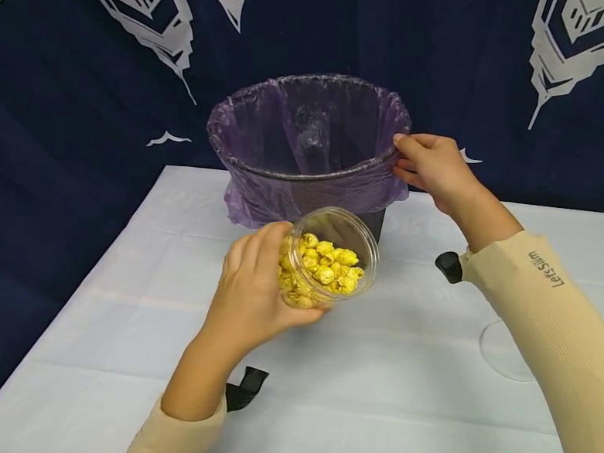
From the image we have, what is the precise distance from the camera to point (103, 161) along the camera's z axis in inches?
25.69

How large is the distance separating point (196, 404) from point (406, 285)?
367mm

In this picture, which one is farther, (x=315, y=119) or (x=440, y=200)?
(x=315, y=119)

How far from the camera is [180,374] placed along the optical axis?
32.6 centimetres

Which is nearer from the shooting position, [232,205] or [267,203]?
[267,203]

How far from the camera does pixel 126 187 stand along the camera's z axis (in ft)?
2.33

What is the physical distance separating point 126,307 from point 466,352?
518 millimetres

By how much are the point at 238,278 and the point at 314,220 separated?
131 millimetres

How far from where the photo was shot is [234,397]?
373 mm

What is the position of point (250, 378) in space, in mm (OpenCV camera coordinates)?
(-54, 178, 390)

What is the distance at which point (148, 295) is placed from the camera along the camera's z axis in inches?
24.39

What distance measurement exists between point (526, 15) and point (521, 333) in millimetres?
446

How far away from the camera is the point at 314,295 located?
0.37 m

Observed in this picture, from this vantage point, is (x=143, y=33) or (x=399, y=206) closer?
(x=143, y=33)

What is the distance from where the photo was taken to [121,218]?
0.71 meters

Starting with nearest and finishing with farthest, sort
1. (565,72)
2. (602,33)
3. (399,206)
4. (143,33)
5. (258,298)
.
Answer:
(258,298), (602,33), (565,72), (143,33), (399,206)

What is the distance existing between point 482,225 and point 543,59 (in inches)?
13.41

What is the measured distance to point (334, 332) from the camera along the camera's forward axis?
0.53 m

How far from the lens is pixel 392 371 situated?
476 millimetres

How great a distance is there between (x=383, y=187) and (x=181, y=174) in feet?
1.67

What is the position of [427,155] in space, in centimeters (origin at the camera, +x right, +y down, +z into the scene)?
(12.3, -7.7, 35.3)

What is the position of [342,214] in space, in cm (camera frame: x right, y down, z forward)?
(3.9, -1.3, 35.9)

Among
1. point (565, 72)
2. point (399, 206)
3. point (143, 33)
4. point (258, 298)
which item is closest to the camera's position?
point (258, 298)
